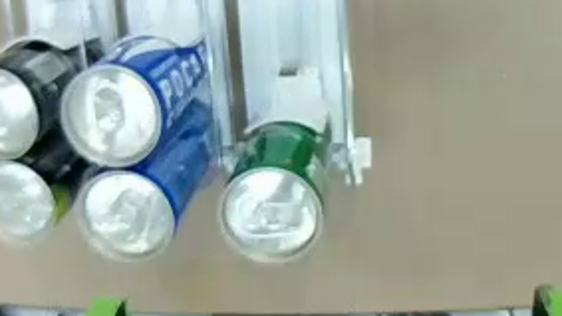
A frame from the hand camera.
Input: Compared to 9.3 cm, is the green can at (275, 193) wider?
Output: no
